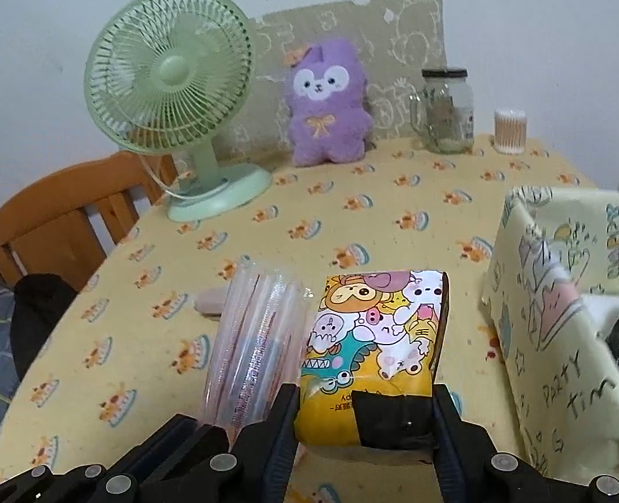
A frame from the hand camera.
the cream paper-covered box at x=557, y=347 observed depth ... 106 mm
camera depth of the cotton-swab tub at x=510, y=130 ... 487 mm
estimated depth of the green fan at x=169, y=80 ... 355 mm
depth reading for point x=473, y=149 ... 537 mm
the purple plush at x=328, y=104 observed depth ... 525 mm
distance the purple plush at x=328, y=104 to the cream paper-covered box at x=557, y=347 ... 500 mm
